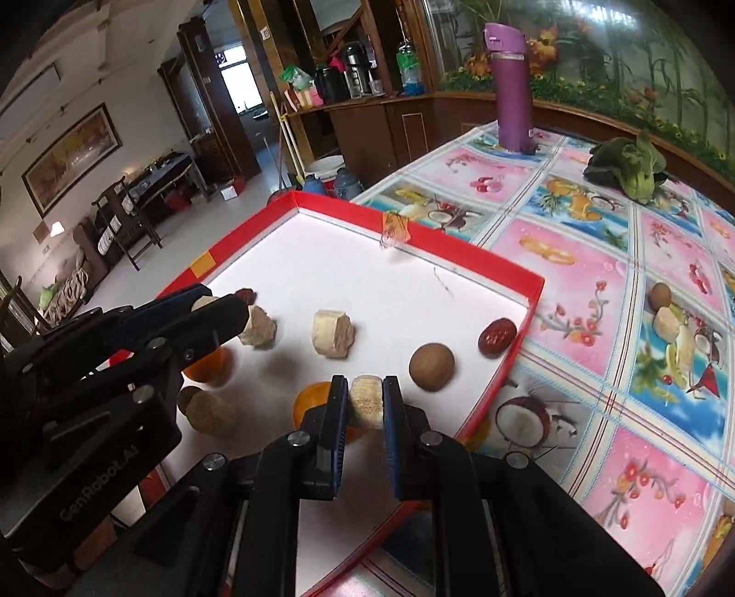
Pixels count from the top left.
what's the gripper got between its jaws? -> a pale, ridged chunk
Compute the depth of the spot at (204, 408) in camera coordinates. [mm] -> 132
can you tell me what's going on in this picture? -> a black gripper is holding a pale chunk over a white tray with red sides, which has other small food-like pieces in it and sits on a colourful tablecloth in a room.
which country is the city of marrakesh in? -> marrakesh is in morocco.
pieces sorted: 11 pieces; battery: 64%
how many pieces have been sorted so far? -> 11 pieces have been sorted so far.
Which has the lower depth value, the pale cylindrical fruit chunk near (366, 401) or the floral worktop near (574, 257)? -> pale cylindrical fruit chunk
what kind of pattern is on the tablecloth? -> colourful squares with fruit and berry pictures
